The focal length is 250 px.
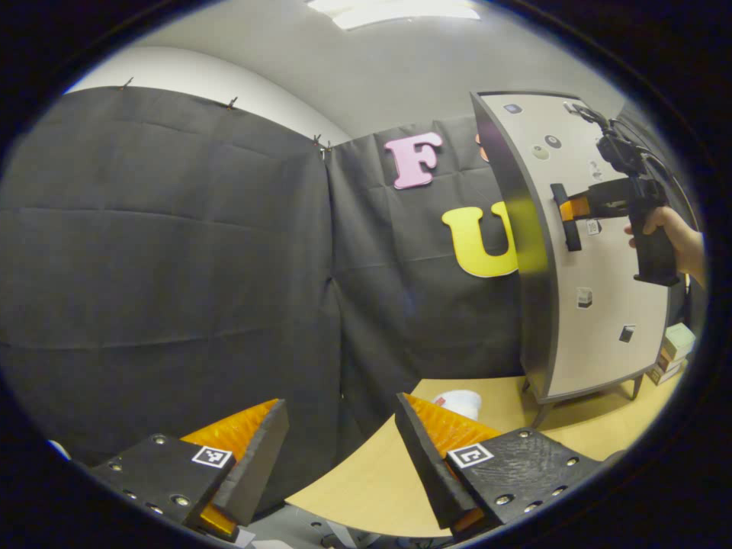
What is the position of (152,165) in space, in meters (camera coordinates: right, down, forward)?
(-0.827, -0.503, 0.586)

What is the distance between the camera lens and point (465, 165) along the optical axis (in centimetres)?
125.3

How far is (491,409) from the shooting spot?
0.717 metres

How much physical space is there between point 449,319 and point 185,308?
1201 mm

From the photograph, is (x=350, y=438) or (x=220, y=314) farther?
(x=350, y=438)

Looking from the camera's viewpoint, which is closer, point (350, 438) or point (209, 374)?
point (209, 374)

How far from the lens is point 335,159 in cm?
155.2

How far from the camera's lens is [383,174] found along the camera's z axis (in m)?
1.436

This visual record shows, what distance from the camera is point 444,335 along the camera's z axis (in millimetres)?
1209

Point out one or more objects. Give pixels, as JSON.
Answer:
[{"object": "cabinet", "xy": [598, 305]}, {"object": "handle", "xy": [573, 237]}, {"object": "wooden table", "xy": [380, 473]}]

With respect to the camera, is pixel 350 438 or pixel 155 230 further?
pixel 350 438

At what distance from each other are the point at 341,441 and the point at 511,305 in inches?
51.98

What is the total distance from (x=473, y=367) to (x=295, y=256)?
1169 mm

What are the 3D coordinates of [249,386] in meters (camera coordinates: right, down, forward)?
(-0.464, 0.529, 0.815)

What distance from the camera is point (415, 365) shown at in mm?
1265

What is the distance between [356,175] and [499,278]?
112.9 centimetres

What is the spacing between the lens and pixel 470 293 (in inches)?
45.75

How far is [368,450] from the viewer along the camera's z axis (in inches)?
22.41
